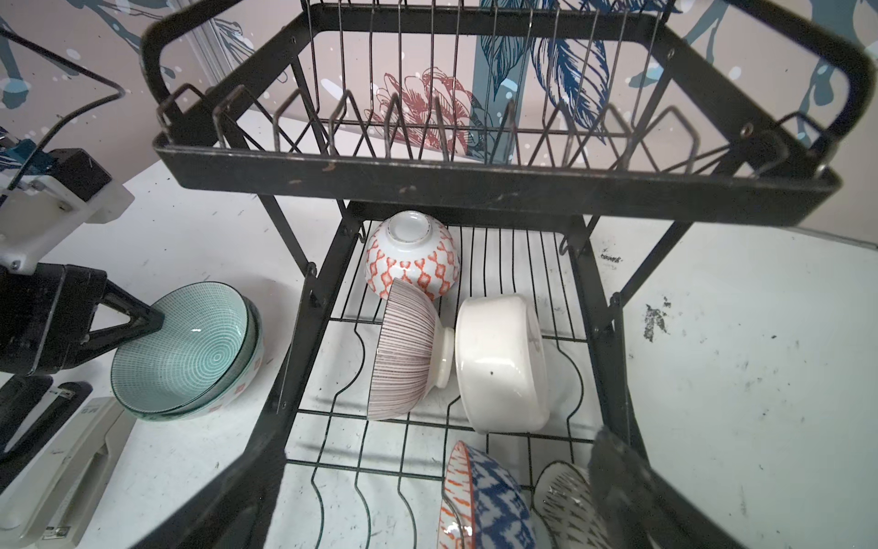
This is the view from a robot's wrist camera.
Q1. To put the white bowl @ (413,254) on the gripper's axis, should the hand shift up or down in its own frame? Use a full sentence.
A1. In the gripper frame, the vertical direction toward the white bowl @ (413,254) is down.

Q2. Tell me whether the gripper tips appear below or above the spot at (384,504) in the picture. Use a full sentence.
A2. In the picture, the gripper tips are above the spot at (384,504).

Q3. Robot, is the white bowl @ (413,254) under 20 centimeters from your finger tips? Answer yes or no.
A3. no

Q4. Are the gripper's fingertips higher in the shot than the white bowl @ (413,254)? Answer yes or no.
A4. No.

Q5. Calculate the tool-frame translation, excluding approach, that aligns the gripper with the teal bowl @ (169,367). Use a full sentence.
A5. To line the gripper up with the teal bowl @ (169,367) in its own frame, it should move 10.0 inches to the left and 4.9 inches down.

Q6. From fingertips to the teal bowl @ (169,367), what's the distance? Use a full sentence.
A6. Distance from the claw tips to the teal bowl @ (169,367) is estimated at 12.9 inches.

